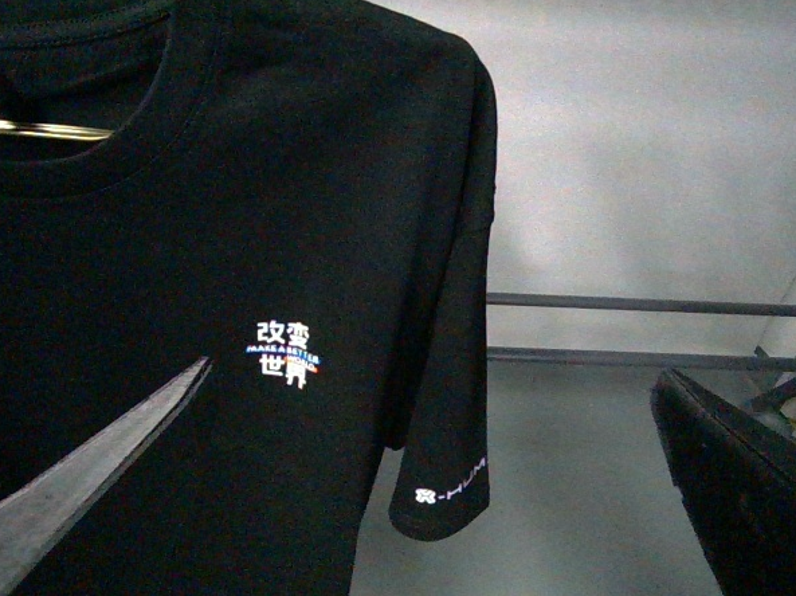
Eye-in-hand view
Input: Operator question: is the black T-shirt at [222, 247] to the gripper's left in this view? (yes/no)
Output: Yes.
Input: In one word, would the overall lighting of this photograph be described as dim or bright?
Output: Dim
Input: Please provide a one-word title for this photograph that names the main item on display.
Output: T-shirt
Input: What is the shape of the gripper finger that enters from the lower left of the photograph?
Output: It is long and narrow, tapering to a point.
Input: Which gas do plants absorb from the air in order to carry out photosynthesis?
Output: Carbon dioxide
Input: How much does the wrist need to advance for the fingertips to be even with the black T-shirt at [222, 247]? (in millimeters) No need to be exact. Just the number.
Output: 184
